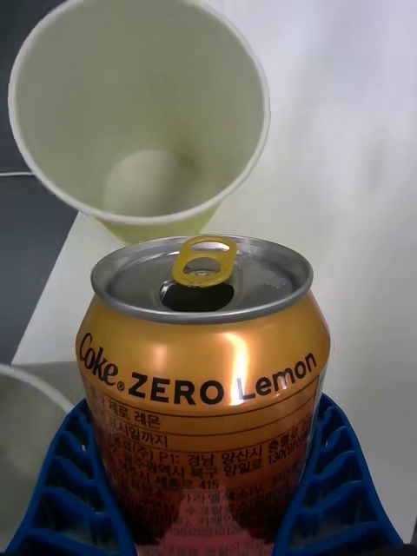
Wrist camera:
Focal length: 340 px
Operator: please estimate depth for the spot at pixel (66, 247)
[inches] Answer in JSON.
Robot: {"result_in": 19.1}
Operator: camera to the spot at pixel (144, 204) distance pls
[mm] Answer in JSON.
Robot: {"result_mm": 499}
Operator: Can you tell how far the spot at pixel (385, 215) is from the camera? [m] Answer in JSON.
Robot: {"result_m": 0.548}
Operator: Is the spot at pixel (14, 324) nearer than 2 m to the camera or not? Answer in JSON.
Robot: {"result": true}
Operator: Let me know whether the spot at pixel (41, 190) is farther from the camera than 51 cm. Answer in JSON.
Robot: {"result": true}
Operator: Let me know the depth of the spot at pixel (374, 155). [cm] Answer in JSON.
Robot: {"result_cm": 56.1}
